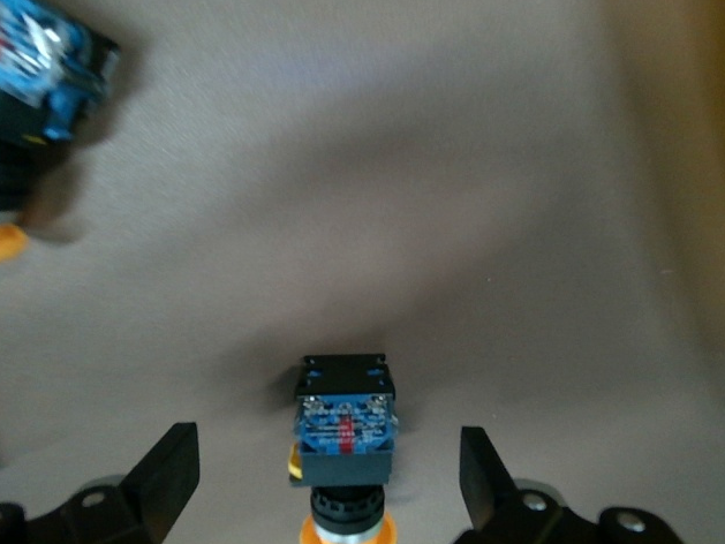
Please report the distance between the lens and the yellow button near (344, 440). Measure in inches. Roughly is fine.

6 inches.

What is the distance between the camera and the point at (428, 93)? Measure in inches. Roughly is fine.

6 inches.

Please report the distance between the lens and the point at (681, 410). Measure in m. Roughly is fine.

0.19 metres.

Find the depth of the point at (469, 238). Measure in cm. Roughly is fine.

16 centimetres.

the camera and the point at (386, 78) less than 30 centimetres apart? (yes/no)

Yes.

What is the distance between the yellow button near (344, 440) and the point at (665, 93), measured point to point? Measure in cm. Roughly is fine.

16 centimetres.

